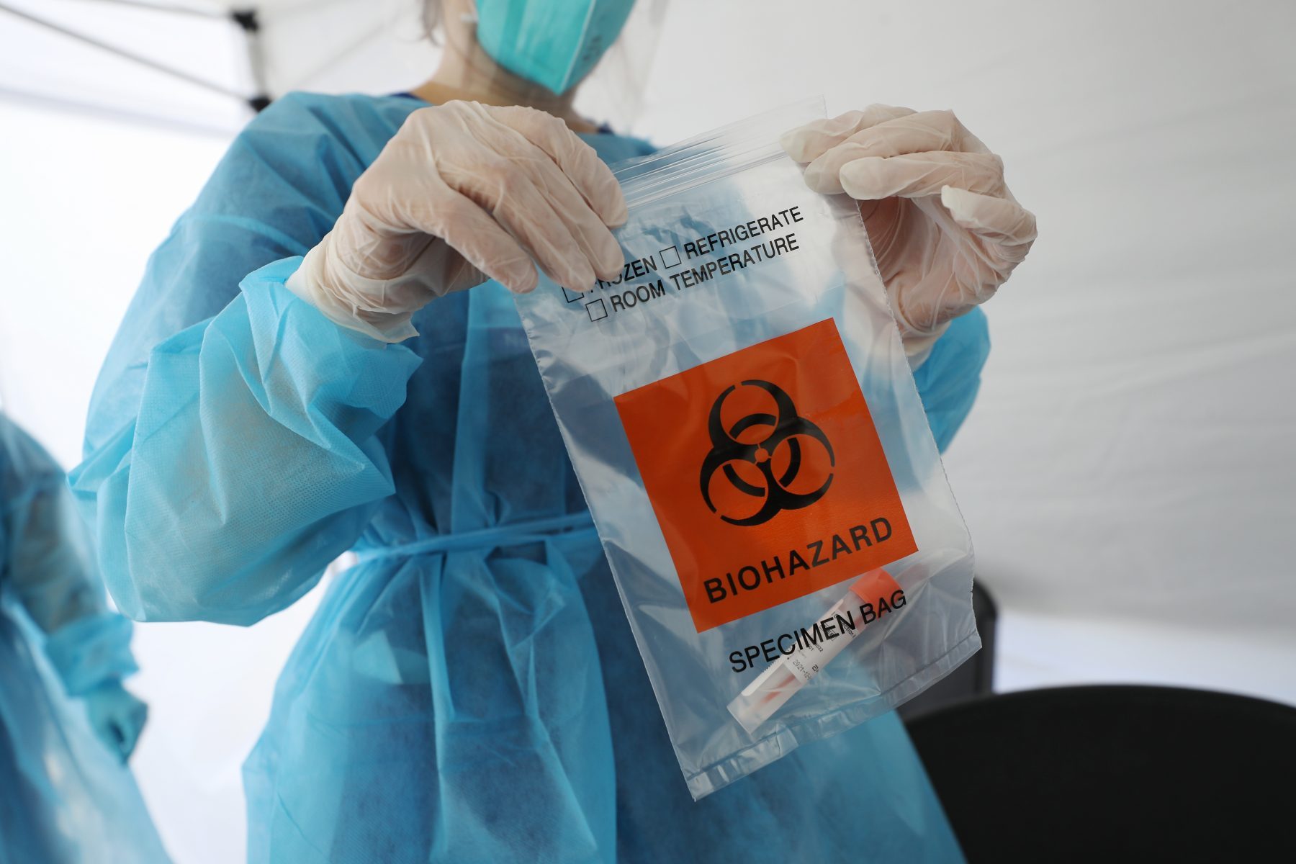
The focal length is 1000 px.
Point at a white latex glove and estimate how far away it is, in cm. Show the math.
Pixel: (464, 217)
Edge pixels: (288, 281), (607, 167)
Size in the image = √((607 - 288)² + (281 - 167)²) = 339 px
Physical size ≈ 12.0 cm
Distance from the camera = focal length · physical size / size in the image = 1000 · 12.0 / 339 = 35.4 cm
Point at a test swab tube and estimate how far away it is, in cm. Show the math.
Pixel: (808, 656)
Edge pixels: (739, 723), (889, 575)
Size in the image = √((889 - 739)² + (723 - 575)²) = 211 px
Physical size ≈ 7.7 cm
Distance from the camera = focal length · physical size / size in the image = 1000 · 7.7 / 211 = 36.5 cm
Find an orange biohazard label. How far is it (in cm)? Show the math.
Pixel: (766, 474)
Edge pixels: (727, 355), (808, 593)
Size in the image = √((808 - 727)² + (593 - 355)²) = 251 px
Physical size ≈ 9.3 cm
Distance from the camera = focal length · physical size / size in the image = 1000 · 9.3 / 251 = 37.1 cm
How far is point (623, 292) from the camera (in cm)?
37.3
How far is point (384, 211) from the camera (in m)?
0.341
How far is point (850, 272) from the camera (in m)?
0.376
